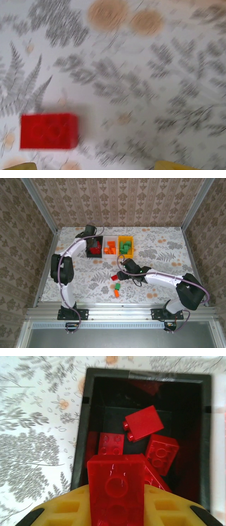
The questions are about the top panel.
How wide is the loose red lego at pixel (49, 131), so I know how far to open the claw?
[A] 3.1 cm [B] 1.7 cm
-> [A] 3.1 cm
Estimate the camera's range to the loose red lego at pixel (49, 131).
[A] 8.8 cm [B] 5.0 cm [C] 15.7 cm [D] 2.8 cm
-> [C] 15.7 cm
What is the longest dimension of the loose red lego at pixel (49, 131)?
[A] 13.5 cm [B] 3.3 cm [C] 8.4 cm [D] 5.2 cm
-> [D] 5.2 cm
